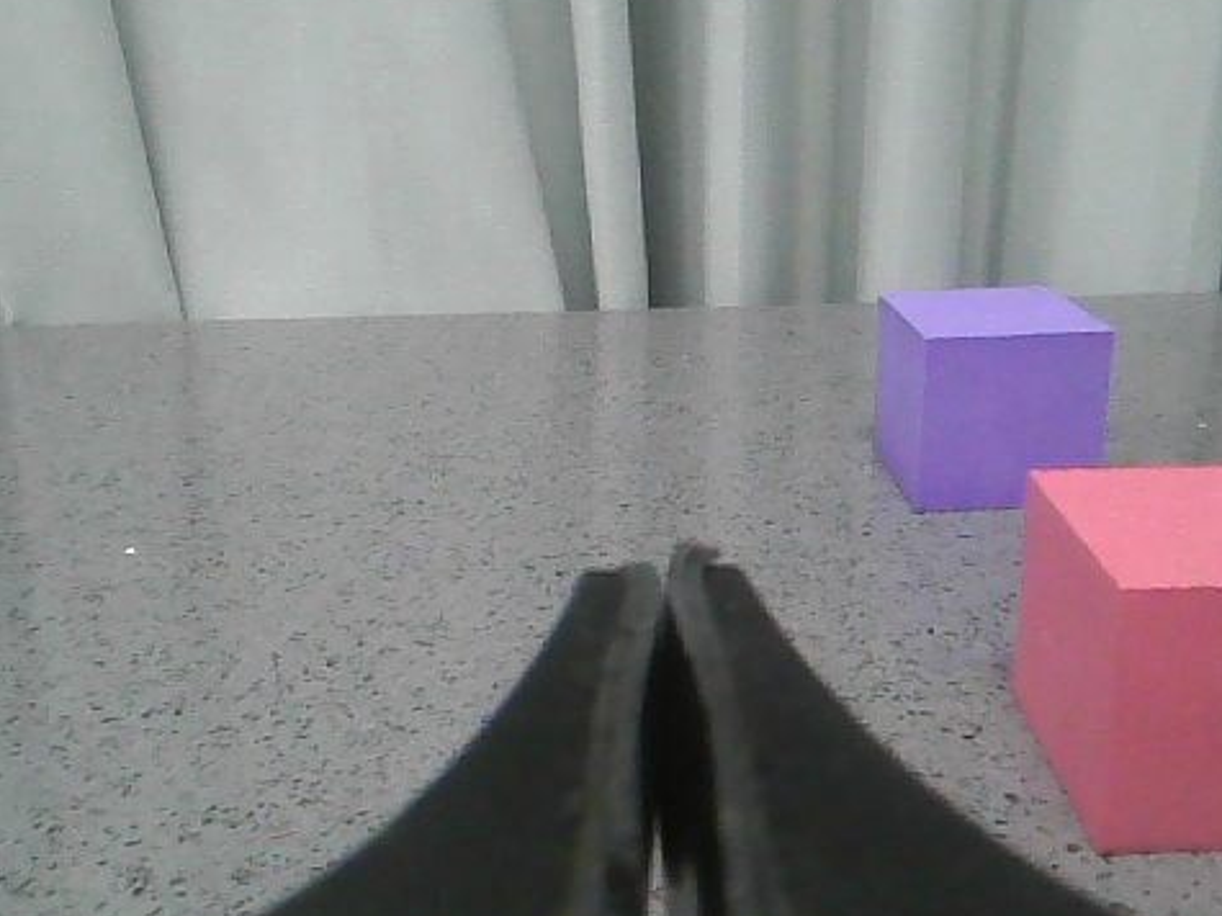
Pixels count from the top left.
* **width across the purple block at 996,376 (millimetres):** 76
